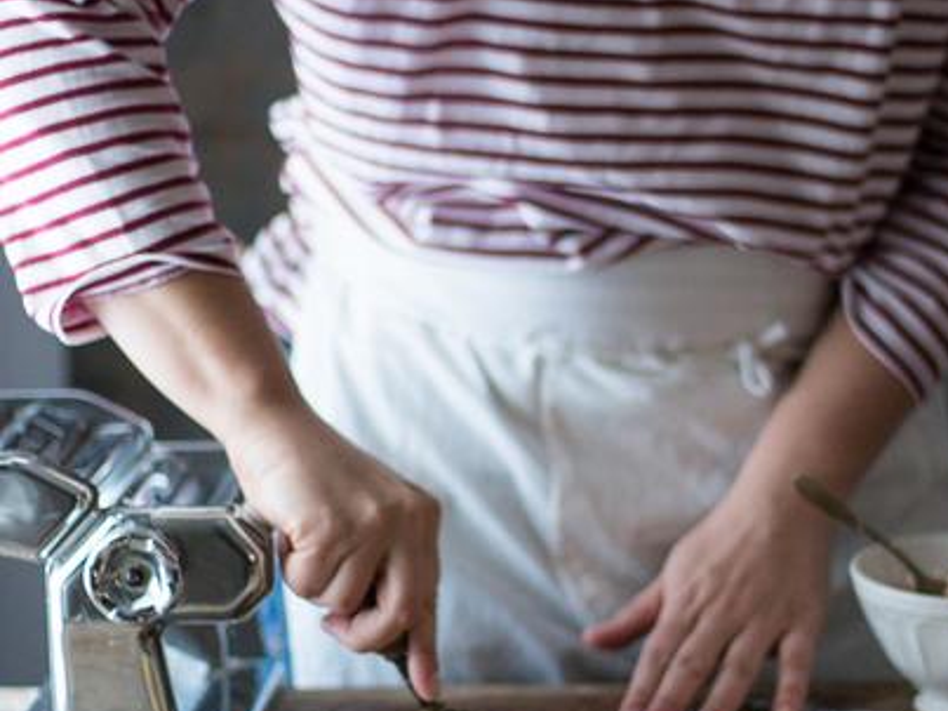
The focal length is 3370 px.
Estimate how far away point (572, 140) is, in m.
1.786
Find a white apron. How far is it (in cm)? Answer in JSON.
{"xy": [575, 434], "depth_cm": 184.3}
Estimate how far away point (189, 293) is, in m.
1.648
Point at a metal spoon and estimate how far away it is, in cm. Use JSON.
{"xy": [866, 530], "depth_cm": 171.7}
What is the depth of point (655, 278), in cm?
182.6
